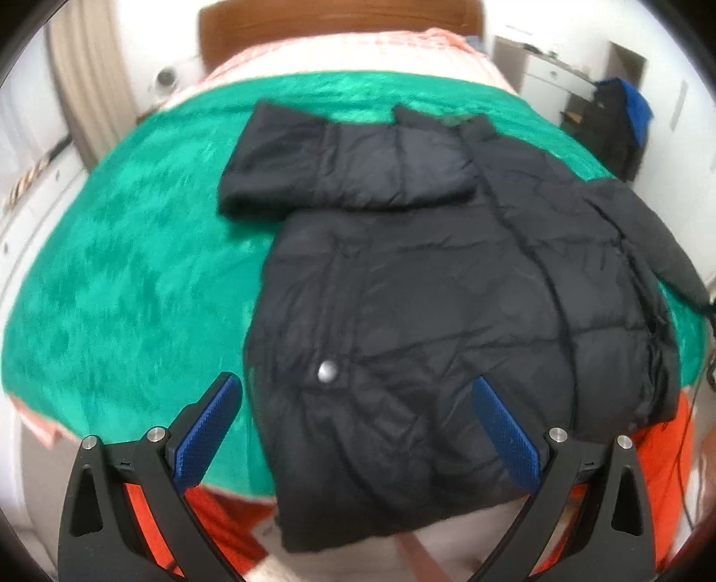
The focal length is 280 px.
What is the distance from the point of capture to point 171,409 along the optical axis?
194mm

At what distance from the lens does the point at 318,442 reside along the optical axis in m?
0.156

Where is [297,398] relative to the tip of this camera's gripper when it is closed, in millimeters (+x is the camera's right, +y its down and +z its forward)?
(-38, 33, 41)

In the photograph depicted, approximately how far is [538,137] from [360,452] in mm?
761

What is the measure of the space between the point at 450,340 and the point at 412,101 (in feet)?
2.182

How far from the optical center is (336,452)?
155 millimetres

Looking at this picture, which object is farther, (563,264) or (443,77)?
(443,77)

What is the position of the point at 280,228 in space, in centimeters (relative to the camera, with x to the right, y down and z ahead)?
(-7.7, -6.8, 27.2)

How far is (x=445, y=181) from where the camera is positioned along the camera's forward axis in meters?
0.291

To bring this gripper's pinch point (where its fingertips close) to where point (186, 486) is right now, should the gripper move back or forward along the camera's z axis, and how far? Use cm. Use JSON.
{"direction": "back", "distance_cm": 7.4}

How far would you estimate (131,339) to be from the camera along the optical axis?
0.232m

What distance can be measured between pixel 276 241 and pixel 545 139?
2.314ft

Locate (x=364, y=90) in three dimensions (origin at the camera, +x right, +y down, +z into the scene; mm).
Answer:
(28, -579, 627)

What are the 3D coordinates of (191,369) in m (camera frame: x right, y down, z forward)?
(-0.151, 0.069, 0.217)

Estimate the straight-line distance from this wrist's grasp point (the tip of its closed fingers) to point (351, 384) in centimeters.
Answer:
5.5

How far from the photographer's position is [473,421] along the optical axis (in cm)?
15.6

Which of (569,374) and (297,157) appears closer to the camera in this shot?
(569,374)

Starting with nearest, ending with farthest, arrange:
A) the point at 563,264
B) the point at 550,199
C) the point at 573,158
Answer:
the point at 563,264
the point at 550,199
the point at 573,158

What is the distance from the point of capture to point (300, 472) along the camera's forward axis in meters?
0.142

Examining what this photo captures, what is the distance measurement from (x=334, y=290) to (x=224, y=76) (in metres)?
1.562

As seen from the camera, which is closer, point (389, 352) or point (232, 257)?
point (389, 352)

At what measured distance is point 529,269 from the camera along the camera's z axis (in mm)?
213

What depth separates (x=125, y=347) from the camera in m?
0.226

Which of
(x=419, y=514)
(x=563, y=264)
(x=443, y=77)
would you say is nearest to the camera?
(x=419, y=514)

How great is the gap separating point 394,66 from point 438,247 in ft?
4.038

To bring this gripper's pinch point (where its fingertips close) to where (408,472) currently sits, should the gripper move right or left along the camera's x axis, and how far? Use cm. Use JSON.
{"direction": "right", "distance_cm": 3.5}

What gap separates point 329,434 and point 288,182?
0.799 feet
